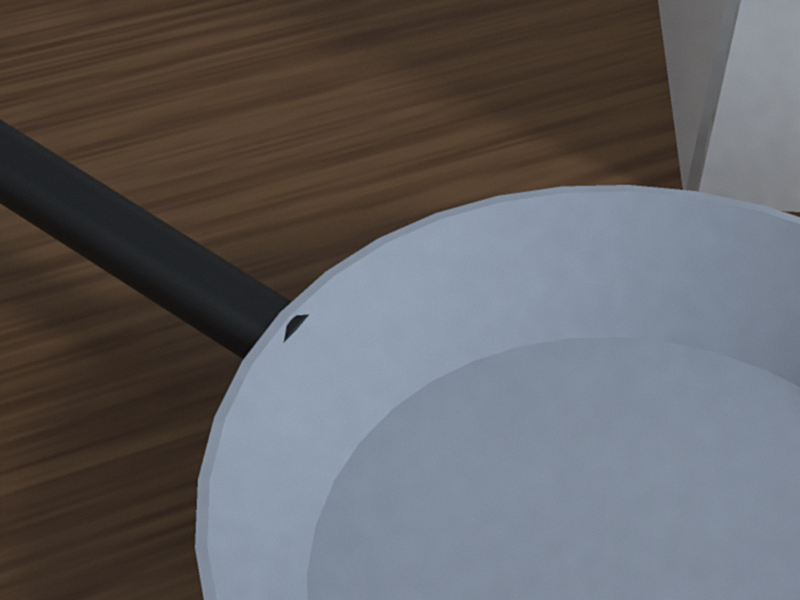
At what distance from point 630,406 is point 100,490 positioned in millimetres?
161

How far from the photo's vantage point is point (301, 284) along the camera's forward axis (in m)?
0.49

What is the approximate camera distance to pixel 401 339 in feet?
1.48

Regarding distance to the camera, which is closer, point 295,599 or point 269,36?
point 295,599

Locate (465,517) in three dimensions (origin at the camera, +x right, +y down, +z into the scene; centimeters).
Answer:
(1.9, 6.2, 42.3)

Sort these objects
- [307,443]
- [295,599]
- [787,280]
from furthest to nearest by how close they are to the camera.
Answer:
1. [787,280]
2. [307,443]
3. [295,599]

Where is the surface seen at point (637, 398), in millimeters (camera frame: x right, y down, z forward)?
(73, 30, 455)

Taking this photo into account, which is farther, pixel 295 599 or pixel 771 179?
pixel 771 179

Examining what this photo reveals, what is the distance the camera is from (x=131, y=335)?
47.5 cm

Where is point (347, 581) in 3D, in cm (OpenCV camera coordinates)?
(-1.4, 7.8, 40.7)

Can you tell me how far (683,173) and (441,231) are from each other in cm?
12.1

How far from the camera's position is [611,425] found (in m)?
0.45

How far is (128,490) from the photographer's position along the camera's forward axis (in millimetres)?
432

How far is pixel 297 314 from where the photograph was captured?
42.2 cm

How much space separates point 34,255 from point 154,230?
0.09m

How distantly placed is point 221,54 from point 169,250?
172mm

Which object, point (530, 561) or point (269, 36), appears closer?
point (530, 561)

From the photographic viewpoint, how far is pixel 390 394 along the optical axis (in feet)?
1.47

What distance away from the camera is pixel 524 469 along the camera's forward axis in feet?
1.43

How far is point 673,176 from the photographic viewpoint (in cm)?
53.4

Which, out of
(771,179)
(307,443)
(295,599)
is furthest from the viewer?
(771,179)

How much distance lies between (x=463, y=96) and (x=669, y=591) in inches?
8.98
